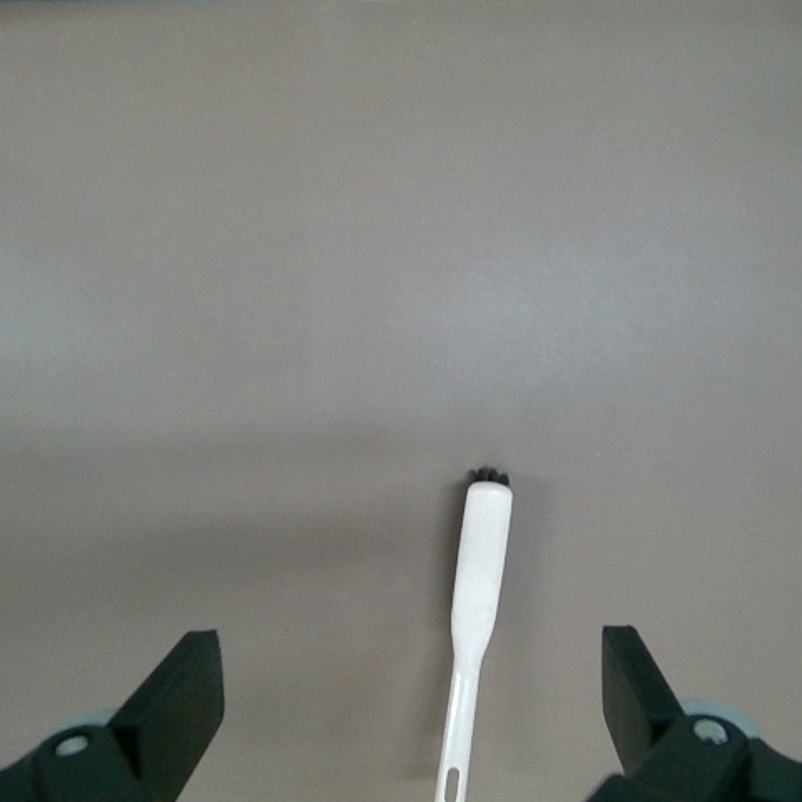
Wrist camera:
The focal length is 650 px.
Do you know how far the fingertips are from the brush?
37.6 cm

